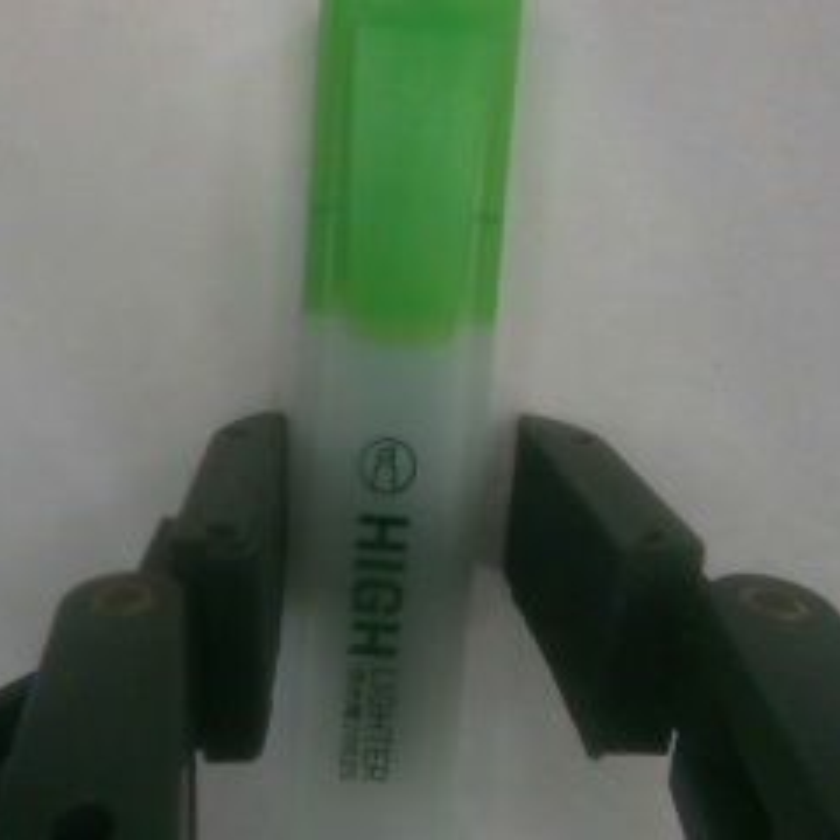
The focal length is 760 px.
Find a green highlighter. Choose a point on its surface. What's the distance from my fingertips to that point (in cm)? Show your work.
Where the fingertips would meet: at (390, 478), depth ≈ 11.2 cm
Green highlighter: at (418, 57), depth ≈ 7.9 cm
Forward = object depth - fingertip depth = 7.9 - 11.2 = -3.3 cm
Right of the fingertips ≈ 0.0 cm
Down from the fingertips ≈ -4.6 cm
Straight-line distance = sqrt(forward^2 + right^2 + down^2) = sqrt((-3.3)^2 + 0.0^2 + (-4.6)^2) = 5.7 cm
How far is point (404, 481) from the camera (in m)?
0.087
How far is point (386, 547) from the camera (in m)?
0.088
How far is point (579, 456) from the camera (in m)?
0.083
